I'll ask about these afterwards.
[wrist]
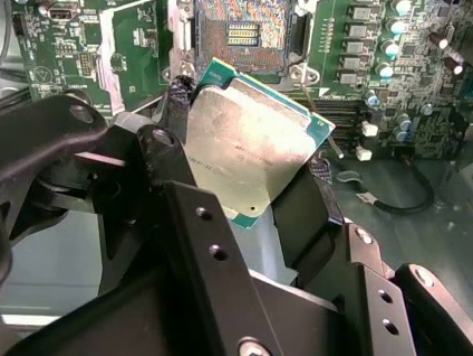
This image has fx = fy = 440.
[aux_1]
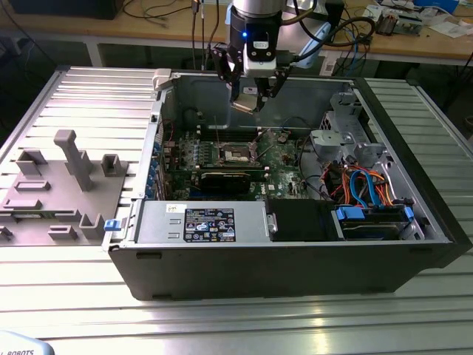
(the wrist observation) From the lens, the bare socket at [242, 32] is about 0.271 m away.
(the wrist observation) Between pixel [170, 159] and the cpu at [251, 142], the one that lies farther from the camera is the cpu at [251, 142].
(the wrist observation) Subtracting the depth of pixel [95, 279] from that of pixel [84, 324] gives -0.159 m.
